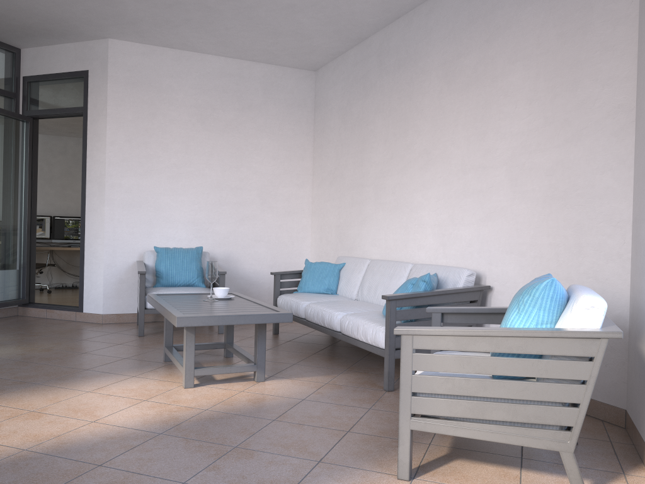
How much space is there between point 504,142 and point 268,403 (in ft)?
7.41

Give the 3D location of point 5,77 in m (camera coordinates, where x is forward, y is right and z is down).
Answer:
(5.93, -3.37, -1.74)

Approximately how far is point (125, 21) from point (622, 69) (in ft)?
13.9

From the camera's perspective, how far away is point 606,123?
3.02 metres

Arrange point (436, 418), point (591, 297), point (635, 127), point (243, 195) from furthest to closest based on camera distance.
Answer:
1. point (243, 195)
2. point (635, 127)
3. point (436, 418)
4. point (591, 297)

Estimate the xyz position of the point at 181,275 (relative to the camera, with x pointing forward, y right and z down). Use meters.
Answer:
(5.50, -1.39, 0.33)

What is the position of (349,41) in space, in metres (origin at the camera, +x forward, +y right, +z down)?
(5.58, 0.27, -2.00)

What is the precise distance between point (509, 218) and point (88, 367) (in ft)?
9.95

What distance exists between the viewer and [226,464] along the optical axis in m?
2.31

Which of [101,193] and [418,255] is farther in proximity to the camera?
[101,193]

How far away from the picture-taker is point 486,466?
236cm

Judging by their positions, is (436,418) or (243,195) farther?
(243,195)

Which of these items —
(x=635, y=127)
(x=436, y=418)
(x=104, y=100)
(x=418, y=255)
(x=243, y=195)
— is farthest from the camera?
(x=243, y=195)

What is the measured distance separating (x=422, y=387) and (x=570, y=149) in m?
1.85

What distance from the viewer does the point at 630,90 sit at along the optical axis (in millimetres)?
2893

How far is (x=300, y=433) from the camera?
106 inches

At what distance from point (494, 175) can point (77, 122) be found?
7001mm

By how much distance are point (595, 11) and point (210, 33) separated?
3596mm

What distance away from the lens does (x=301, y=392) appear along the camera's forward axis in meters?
3.40

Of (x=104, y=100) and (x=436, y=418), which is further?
(x=104, y=100)

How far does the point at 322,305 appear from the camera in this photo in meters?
4.45

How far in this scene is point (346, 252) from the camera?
5783 millimetres

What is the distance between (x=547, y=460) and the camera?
244 cm
